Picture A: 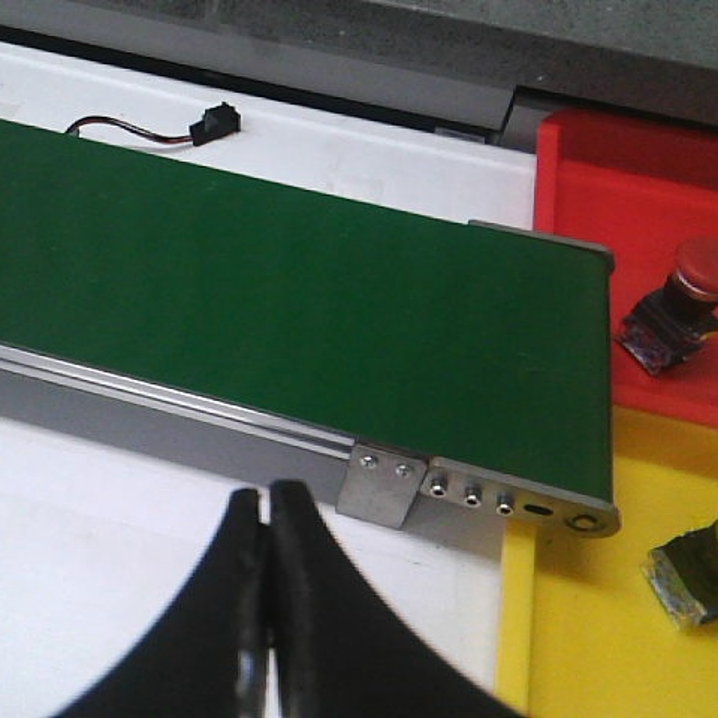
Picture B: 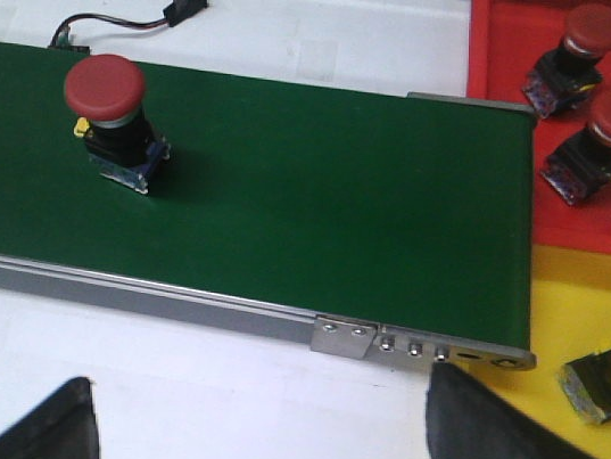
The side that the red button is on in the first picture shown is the right.
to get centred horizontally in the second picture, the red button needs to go right.
